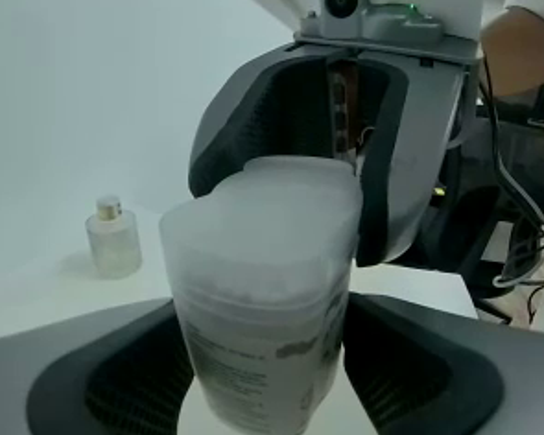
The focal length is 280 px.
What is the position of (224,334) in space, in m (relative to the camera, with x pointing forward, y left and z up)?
(0.071, 0.012, -0.030)

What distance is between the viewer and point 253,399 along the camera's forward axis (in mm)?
81

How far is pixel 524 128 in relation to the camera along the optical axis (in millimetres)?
640

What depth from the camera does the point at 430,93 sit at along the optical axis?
8.7 cm

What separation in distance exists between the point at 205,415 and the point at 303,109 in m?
0.252

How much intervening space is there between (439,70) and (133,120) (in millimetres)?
532

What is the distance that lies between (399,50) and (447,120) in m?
0.050

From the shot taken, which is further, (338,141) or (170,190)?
(170,190)

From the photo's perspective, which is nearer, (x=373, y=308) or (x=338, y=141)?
(x=373, y=308)

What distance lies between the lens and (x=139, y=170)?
0.533 meters

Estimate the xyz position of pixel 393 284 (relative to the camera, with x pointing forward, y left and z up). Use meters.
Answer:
(0.373, -0.166, -0.096)

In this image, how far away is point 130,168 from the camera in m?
0.507

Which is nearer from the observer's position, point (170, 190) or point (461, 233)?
point (170, 190)

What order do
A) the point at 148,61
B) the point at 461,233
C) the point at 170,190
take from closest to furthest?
1. the point at 148,61
2. the point at 170,190
3. the point at 461,233

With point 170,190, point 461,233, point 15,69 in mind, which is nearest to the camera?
point 15,69

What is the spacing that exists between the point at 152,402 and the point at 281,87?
13.3 cm

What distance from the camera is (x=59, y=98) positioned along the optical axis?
1.073 feet

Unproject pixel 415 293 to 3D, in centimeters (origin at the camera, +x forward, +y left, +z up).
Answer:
(35.6, -19.0, -10.7)

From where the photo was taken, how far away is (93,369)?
52 mm

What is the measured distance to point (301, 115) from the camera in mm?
136

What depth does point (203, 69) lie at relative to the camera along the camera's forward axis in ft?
2.169

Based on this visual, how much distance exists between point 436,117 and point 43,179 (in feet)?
1.538

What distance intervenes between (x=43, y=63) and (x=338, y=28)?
1.341 feet
